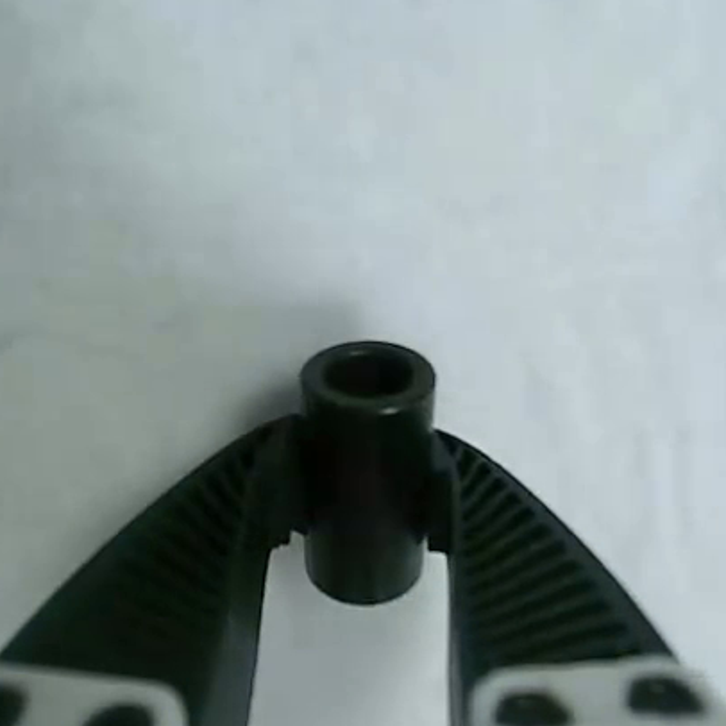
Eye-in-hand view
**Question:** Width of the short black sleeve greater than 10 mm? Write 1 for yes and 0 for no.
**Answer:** 1

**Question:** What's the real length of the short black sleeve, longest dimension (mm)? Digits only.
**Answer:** 40

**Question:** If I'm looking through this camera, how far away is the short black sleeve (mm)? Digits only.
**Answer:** 117

